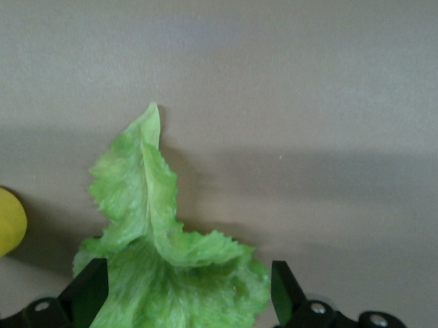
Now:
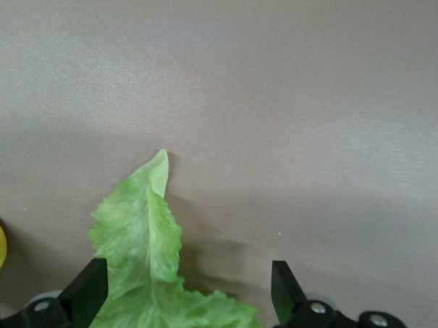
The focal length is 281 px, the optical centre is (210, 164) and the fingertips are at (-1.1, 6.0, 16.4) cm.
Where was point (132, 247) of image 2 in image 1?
[132, 199]
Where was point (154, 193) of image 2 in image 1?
[148, 145]
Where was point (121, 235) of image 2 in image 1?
[121, 189]
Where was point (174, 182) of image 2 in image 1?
[167, 133]
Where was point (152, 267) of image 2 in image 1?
[152, 215]
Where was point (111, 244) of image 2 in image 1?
[112, 198]
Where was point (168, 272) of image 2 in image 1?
[167, 218]
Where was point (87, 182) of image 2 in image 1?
[86, 142]
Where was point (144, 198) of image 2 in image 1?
[139, 152]
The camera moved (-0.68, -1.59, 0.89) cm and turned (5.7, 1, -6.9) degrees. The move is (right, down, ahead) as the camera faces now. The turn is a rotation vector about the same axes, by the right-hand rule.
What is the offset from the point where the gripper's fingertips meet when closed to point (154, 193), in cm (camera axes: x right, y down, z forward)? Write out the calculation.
In image 1: (148, 145)
Lens distortion: small
With the camera's turn undone = (148, 145) rotated by (-5.7, -1, 6.9) degrees = (144, 165)
Parallax in y = 165 − 193 = -28 px
Pixels from centre = 165 − 164 = 1 px
Depth = (focal length × move down − pixels from centre × move ahead) / parallax = (281 × (-1.59) − 1 × 0.89) / (-28) = (-446.79 − 0.89) / (-28) = -447.68 / (-28) = 16.0 cm
Right of the camera = (x − centre x) × depth / focal length = (154 − 210) × 16.0 / 281 = -3.2 cm
Down from the camera = (y − centre y) × depth / focal length = (193 − 164) × 16.0 / 281 = 1.7 cm
Offset = (right, down, depth) − fingertips = (-3.2, 1.7, 16.0) − (-1.1, 6.0, 16.4) = (-2.1, -4.3, -0.4) cm
Between the fingers? no
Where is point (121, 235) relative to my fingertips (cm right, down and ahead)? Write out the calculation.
In image 1: (121, 189)
Lens distortion: small
With the camera's turn undone = (121, 189) rotated by (-5.7, -1, 6.9) degrees = (110, 206)
Parallax in y = 206 − 235 = -29 px
Pixels from centre = 206 − 164 = 42 px
Depth = (focal length × move down − pixels from centre × move ahead) / parallax = (281 × (-1.59) − 42 × 0.89) / (-29) = (-446.79 − 37.38) / (-29) = -484.17 / (-29) = 16.7 cm
Right of the camera = (x − centre x) × depth / focal length = (121 − 210) × 16.7 / 281 = -5.3 cm
Down from the camera = (y − centre y) × depth / focal length = (235 − 164) × 16.7 / 281 = 4.2 cm
Offset = (right, down, depth) − fingertips = (-5.3, 4.2, 16.7) − (-1.1, 6.0, 16.4) = (-4.2, -1.8, 0.3) cm
Between the fingers? maybe
